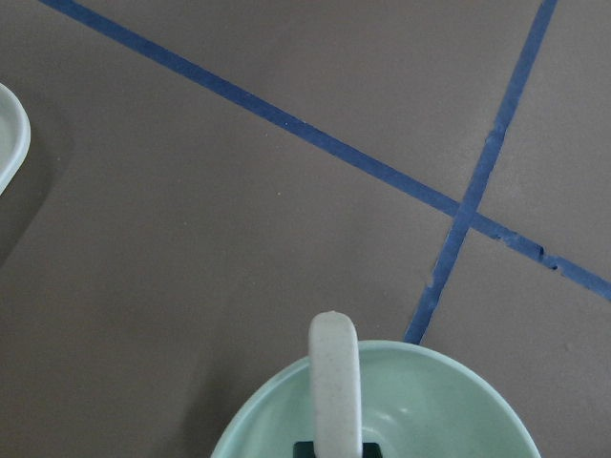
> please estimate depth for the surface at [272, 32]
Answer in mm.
265
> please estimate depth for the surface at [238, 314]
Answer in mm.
224
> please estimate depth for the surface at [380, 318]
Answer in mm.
231
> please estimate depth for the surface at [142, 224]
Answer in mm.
230
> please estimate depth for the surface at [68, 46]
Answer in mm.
249
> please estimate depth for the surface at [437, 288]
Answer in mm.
238
